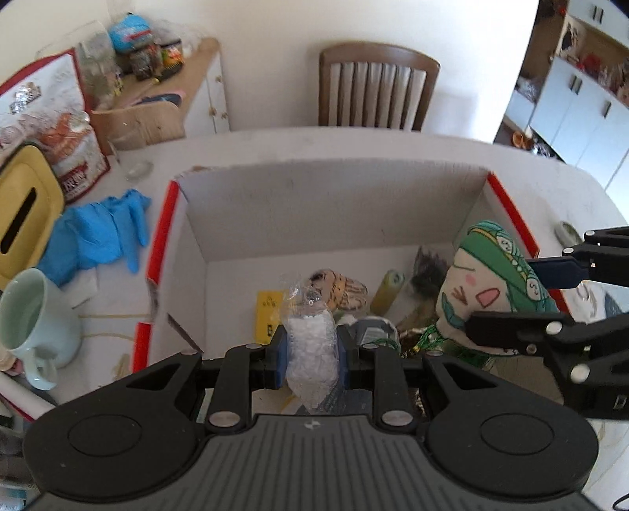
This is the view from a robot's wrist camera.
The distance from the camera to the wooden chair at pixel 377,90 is 94.7 centimeters.
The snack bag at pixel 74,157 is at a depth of 30.5 centimeters.
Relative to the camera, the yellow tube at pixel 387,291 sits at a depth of 22.7 centimeters.
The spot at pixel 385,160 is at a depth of 22.2 centimeters.
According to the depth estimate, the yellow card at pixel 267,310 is 22.6 centimeters from the camera.
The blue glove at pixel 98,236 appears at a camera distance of 26.2 centimeters.
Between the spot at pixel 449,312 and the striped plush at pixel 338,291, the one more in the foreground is the spot at pixel 449,312.
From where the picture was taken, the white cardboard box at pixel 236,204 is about 23.7 centimeters away.
